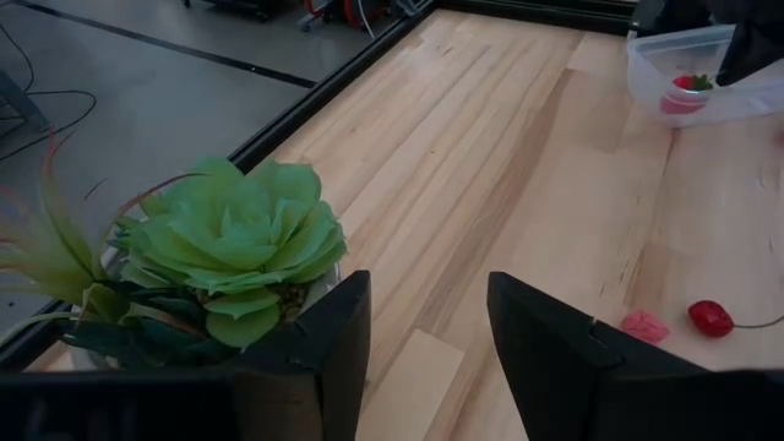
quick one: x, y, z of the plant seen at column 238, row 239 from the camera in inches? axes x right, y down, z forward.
[-2.7, 0.3, 6.7]

